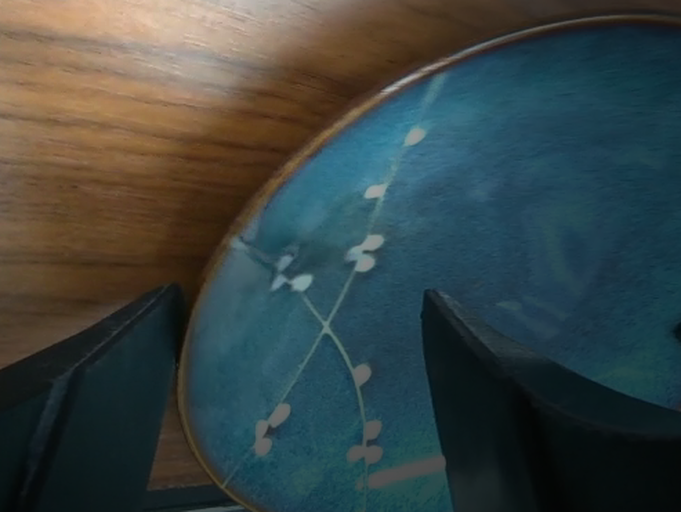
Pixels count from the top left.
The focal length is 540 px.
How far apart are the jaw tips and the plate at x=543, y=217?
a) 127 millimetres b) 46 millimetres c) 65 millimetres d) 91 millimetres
d
